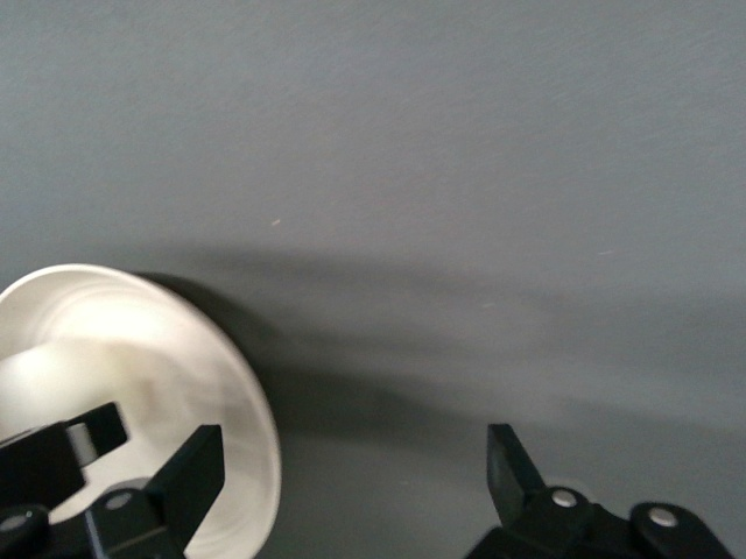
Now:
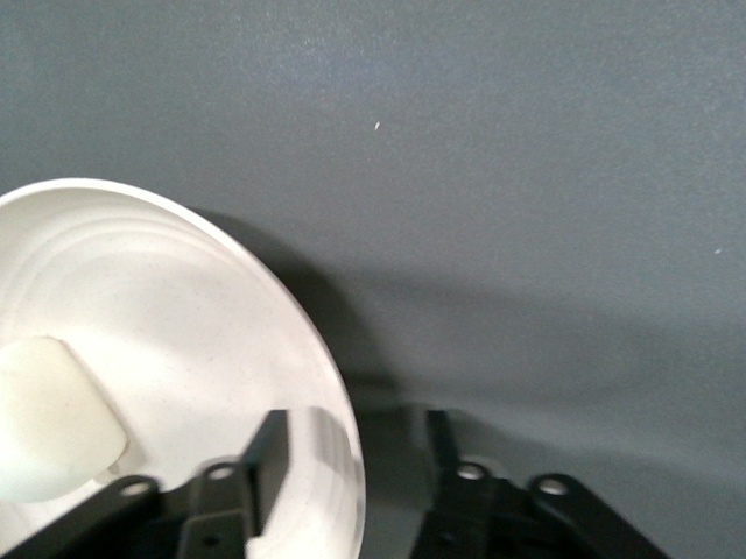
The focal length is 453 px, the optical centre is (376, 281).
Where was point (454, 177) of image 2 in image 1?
[322, 256]
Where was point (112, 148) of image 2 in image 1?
[97, 232]
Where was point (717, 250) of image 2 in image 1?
[485, 304]
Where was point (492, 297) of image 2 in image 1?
[354, 333]
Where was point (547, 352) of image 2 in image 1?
[391, 368]
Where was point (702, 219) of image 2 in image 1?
[474, 284]
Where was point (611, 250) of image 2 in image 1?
[423, 303]
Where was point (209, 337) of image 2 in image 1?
[173, 361]
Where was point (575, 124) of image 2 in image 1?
[393, 224]
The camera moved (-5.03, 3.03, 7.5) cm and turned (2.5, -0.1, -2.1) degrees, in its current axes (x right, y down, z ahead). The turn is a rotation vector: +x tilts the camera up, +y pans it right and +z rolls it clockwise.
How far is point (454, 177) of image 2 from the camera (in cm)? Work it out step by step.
Match in image 1: (322, 256)
Lens distortion: small
Corrected for the turn = (322, 256) rotated by (-2.5, 0.1, 2.1) degrees = (323, 274)
Shift in x = 323 - 454 = -131 px
Pixels from centre = 323 - 376 = -53 px
Depth = (focal length · move right - pixels from centre · move ahead) / shift = (453 · (-5.03) - (-53) · 7.5) / (-131) = (-2278.59 - (-397.5)) / (-131) = -1881.09 / (-131) = 14.4 cm
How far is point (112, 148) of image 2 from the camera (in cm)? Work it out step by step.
Match in image 1: (97, 232)
Lens distortion: small
Corrected for the turn = (97, 232) rotated by (-2.5, 0.1, 2.1) degrees = (101, 242)
Shift in y = 242 - 148 = 94 px
Pixels from centre = 242 - 281 = -39 px
Depth = (focal length · move down - pixels from centre · move ahead) / shift = (453 · 3.03 - (-39) · 7.5) / 94 = (1372.59 - (-292.5)) / 94 = 1665.09 / 94 = 17.7 cm
